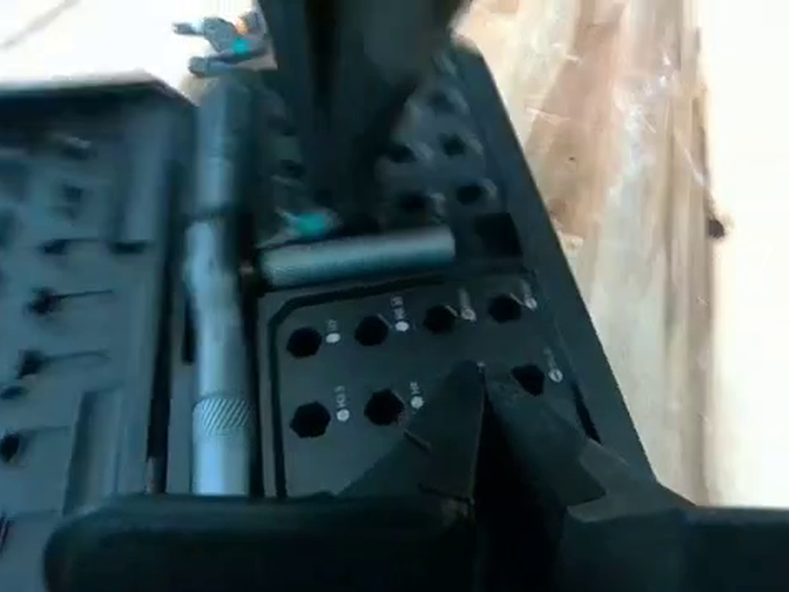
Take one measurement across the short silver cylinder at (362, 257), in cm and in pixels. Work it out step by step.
True size ≈ 4.9 cm
Edge pixels: (261, 271), (453, 246)
Size in the image = √((453 - 261)² + (271 - 246)²) = 194 px
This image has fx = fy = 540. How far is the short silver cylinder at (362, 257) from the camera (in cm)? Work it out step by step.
Depth = focal length · true size / size in the image = 540 · 4.9 / 194 = 13.6 cm
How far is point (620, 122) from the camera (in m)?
0.211
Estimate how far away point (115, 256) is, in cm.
14.6
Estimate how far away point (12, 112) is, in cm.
18.4
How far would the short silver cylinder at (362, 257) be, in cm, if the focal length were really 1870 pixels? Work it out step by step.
Depth = focal length · true size / size in the image = 1870 · 4.9 / 194 = 47.2 cm
